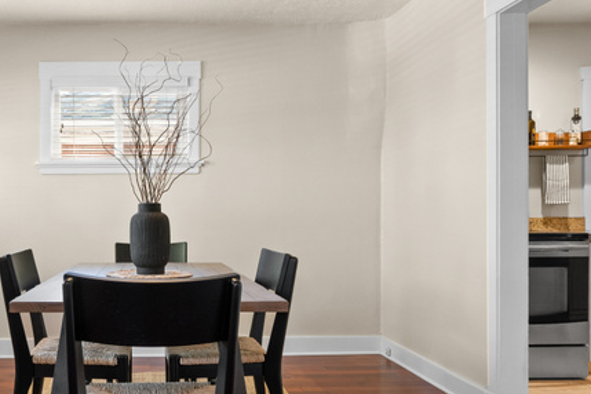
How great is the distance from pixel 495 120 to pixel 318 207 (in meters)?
1.72

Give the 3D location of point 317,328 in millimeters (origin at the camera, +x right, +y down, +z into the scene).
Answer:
(128, 1022, 4978)

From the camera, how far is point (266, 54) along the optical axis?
497 cm

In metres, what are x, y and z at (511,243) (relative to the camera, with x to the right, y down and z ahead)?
(1.06, 0.25, 3.60)

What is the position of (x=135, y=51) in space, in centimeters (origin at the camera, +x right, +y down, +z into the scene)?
(-124, -112, 468)

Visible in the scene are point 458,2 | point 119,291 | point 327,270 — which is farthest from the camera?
point 327,270

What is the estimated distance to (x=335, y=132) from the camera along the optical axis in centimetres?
508

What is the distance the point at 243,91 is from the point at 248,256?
1.28m

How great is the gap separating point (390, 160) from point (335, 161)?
0.40 meters

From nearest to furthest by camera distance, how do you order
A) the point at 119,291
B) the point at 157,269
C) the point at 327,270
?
the point at 119,291
the point at 157,269
the point at 327,270

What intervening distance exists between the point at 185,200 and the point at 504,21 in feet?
7.82

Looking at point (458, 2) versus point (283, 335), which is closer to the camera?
point (283, 335)

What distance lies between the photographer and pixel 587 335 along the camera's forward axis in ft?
15.5

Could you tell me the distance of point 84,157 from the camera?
4559 millimetres

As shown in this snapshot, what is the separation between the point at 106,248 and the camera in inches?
181

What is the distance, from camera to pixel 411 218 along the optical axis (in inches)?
184

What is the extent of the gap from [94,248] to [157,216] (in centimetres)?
221

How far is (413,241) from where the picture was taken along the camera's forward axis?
4611mm

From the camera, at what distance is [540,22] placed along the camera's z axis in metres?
5.37

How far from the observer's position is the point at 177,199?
4.72 meters

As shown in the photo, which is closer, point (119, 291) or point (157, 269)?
point (119, 291)

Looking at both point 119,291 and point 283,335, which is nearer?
point 119,291

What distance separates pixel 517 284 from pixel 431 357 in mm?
952
